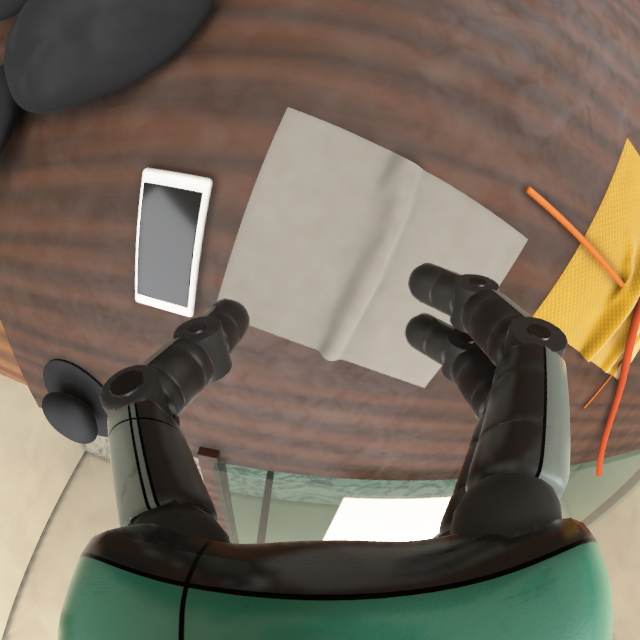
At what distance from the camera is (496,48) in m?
0.179

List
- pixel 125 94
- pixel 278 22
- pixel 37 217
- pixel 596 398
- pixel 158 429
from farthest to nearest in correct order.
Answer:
pixel 596 398 → pixel 37 217 → pixel 125 94 → pixel 278 22 → pixel 158 429

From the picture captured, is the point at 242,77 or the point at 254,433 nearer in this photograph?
the point at 242,77

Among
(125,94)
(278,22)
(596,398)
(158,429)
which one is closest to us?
(158,429)

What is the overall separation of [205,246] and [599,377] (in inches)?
24.53

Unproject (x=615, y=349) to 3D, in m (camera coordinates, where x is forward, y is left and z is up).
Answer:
(0.341, -0.477, -0.048)

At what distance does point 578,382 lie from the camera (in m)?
0.380

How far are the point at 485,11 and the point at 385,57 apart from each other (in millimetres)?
124

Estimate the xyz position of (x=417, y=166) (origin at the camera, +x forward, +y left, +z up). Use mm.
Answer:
(240, -85, 133)

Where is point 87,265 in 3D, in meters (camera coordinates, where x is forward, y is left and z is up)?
(0.298, 0.279, 0.065)

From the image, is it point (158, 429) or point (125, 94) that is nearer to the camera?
point (158, 429)

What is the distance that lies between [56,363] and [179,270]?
31.7 cm

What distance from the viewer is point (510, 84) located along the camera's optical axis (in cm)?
19.6

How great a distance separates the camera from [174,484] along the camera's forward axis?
2.04 inches

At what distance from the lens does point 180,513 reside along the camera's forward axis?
1.83 inches

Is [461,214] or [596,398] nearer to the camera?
[461,214]

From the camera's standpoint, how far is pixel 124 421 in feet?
0.211

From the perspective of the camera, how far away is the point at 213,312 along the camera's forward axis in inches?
4.57

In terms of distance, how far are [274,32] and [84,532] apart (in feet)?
8.036

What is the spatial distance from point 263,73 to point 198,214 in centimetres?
14.3

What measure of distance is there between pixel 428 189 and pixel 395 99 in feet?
0.290

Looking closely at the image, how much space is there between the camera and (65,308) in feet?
1.078

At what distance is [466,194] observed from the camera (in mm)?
258
